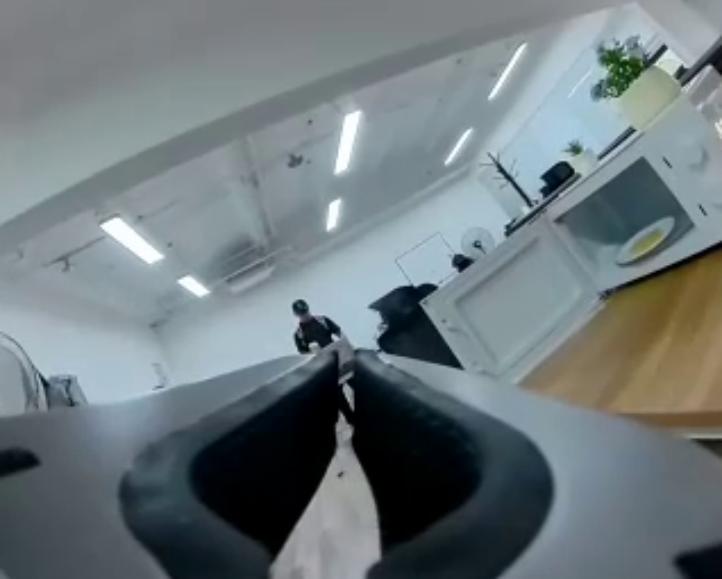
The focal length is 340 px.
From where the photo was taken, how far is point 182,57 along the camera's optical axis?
4.489ft

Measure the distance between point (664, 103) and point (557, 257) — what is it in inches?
15.49

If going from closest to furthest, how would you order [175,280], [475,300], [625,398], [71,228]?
[625,398], [475,300], [71,228], [175,280]

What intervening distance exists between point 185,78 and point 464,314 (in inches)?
65.41

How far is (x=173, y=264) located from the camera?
445.1cm

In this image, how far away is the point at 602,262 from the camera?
0.739 meters

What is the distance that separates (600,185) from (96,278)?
4.744 m

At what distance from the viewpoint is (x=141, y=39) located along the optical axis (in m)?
1.335

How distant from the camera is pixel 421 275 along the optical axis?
564.7cm

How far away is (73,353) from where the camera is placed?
3283mm

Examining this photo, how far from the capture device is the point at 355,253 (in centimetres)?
571.7

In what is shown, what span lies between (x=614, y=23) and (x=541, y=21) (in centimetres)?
260.5

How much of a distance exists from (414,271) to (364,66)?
4287mm

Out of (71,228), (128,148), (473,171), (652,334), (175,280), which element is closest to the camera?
(652,334)

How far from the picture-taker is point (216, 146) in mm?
1486

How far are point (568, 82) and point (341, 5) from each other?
4.460 m

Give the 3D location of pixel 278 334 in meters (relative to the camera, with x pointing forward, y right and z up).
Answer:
(5.512, -1.301, -0.746)

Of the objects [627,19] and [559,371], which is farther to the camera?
[627,19]

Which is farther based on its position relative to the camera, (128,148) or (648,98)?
(128,148)

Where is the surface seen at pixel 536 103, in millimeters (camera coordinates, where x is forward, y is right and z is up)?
(4761, 3020, 2936)

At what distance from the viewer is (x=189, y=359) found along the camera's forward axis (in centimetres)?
539.4

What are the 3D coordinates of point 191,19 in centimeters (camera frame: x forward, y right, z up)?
(140.9, -99.3, 147.7)

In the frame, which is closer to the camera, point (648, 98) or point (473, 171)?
point (648, 98)
